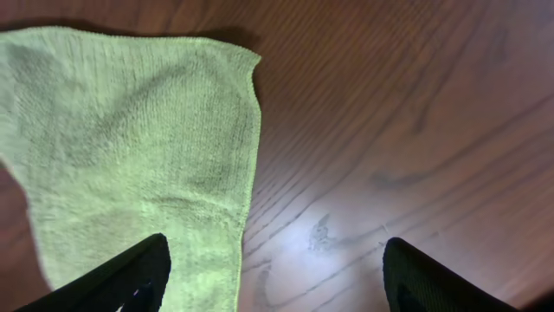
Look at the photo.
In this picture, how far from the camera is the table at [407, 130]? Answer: roughly 224 mm
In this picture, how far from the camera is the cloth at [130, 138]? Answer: roughly 230 mm
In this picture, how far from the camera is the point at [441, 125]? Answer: roughly 222 mm
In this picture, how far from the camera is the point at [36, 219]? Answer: roughly 245 mm
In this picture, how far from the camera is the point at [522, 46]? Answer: roughly 203 mm
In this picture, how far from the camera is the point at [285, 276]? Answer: roughly 270 mm
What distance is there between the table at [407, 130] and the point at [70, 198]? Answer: roughly 287 mm
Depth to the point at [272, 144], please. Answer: roughly 235 mm
